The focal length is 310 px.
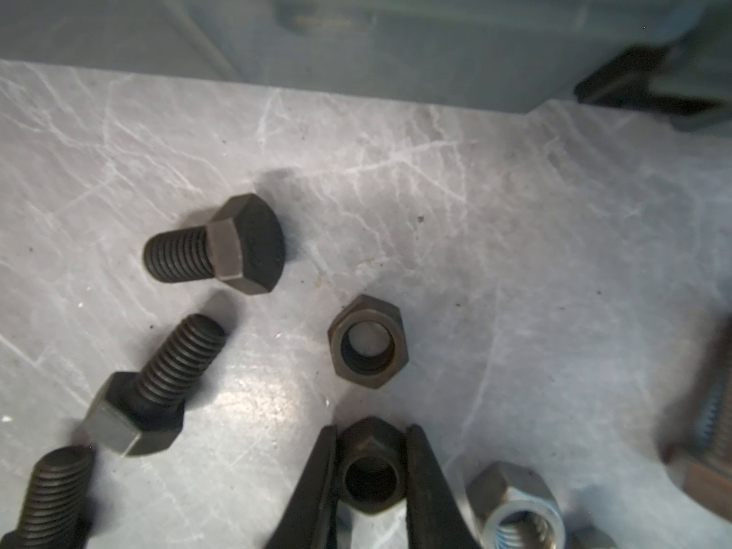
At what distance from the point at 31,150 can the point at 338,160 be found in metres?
0.092

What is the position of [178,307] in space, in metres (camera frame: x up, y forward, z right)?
(-0.010, 0.097, -0.058)

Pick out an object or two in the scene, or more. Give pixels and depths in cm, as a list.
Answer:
- black nut (371,479): 9.4 cm

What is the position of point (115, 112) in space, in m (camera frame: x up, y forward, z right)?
(0.044, 0.090, -0.073)

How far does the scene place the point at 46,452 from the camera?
0.106 m

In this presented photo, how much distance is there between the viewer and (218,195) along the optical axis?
0.091 m

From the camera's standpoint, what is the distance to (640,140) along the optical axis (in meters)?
0.083

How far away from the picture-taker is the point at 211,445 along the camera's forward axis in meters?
0.102

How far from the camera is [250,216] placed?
7.5 cm

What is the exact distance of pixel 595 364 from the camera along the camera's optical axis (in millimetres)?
92

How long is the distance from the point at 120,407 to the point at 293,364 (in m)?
0.044

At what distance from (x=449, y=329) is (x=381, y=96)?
0.065 m

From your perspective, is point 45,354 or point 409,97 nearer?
point 409,97

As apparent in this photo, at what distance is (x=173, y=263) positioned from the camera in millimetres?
80

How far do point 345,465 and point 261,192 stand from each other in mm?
77

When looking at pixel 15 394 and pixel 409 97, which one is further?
pixel 15 394

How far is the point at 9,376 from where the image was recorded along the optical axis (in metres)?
0.103
